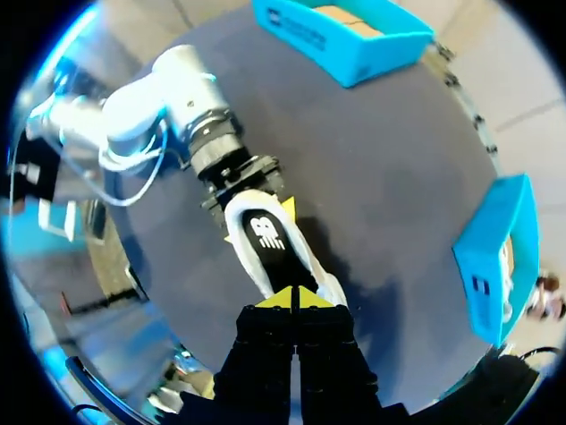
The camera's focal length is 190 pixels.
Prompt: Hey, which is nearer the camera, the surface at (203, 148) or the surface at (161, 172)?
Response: The surface at (203, 148).

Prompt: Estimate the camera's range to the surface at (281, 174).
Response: Roughly 12.6 in.

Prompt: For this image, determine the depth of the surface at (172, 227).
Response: Roughly 13.2 in.

